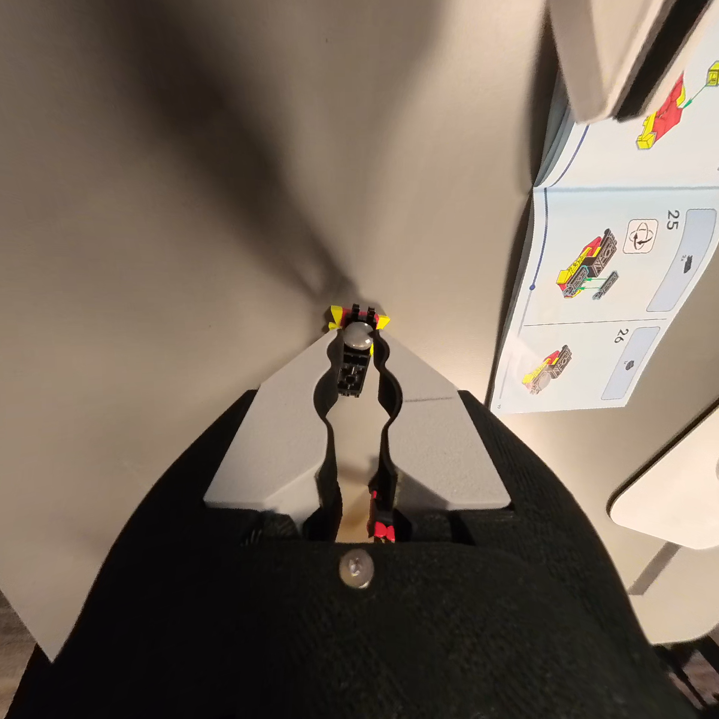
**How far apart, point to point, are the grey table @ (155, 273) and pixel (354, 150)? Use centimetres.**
11.0

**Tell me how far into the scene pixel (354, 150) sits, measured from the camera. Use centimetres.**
13.4

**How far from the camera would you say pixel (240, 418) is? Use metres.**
0.086

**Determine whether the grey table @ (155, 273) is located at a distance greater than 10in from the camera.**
no

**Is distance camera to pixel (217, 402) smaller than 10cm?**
no

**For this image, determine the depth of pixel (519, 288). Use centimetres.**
16.2

